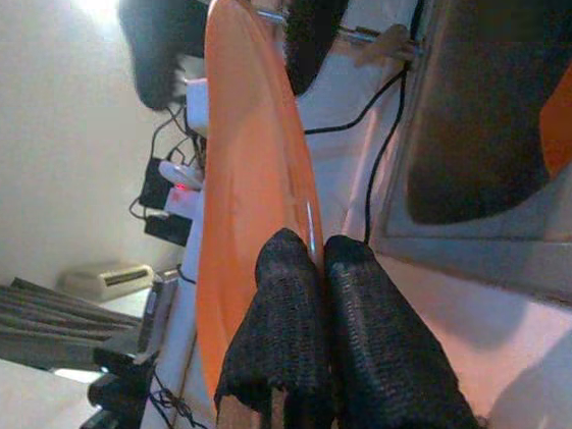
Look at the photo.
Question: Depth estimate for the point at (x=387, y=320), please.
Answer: Around 6.3 cm

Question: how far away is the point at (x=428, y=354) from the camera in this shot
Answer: Around 6.0 cm

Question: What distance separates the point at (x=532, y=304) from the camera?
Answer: Around 15.5 cm

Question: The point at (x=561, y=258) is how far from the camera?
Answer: Around 14.4 cm

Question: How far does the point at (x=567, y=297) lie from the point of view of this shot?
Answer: Around 13.6 cm

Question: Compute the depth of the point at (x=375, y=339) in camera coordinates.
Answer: Around 6.1 cm

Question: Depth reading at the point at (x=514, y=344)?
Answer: Around 16.3 cm

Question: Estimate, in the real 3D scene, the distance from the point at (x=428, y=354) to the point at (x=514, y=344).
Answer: Around 12.9 cm

